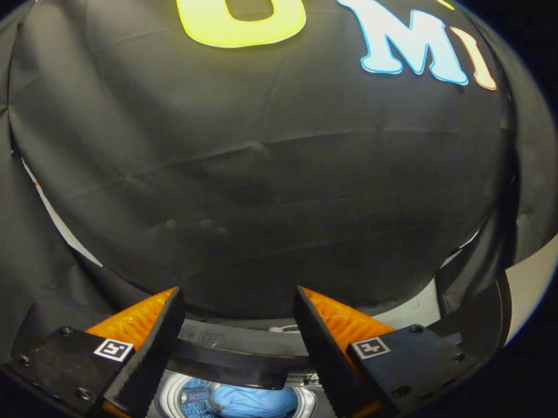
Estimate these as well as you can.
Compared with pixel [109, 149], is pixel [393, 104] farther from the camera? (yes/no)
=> yes
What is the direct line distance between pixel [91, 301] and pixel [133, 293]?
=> 17.5 cm
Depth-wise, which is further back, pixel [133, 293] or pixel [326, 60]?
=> pixel [133, 293]
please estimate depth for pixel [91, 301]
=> 43.1 cm
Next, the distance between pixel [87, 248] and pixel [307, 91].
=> 76.1 cm
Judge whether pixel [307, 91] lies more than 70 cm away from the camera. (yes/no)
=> no
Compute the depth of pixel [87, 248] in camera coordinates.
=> 46.1 cm
